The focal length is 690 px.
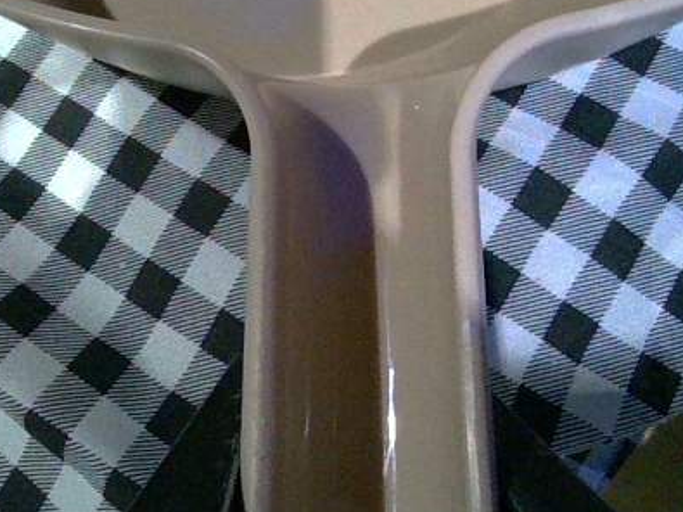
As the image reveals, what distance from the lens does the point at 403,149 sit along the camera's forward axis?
0.104 meters

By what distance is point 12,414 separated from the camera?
0.127 m

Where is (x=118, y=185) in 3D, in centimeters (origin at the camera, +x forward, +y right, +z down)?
(14.4, -4.8, -1.5)

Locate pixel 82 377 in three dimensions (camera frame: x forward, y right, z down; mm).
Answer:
(131, -51, 24)

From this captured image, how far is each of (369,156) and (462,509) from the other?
52mm

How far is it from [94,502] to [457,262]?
0.293ft

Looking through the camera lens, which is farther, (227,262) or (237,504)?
(227,262)

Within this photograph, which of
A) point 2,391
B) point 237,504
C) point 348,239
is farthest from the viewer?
point 2,391

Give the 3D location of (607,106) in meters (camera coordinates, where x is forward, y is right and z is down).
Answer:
(0.151, 0.057, -0.032)

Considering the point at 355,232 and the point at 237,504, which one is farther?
the point at 355,232

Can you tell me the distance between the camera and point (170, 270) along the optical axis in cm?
14.1

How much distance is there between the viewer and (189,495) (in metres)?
0.069

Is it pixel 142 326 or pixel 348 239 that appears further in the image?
pixel 142 326

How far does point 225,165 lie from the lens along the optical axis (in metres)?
0.146

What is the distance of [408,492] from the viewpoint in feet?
0.284

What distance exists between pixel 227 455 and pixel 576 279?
9.4 centimetres

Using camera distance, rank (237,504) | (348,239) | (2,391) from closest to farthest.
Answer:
(237,504), (348,239), (2,391)

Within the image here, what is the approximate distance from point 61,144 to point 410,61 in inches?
3.09

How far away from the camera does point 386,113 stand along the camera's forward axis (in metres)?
0.108

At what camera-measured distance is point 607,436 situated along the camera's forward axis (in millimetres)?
140

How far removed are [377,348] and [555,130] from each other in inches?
3.05

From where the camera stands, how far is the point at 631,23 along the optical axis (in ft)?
0.324

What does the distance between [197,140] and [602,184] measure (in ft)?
0.282
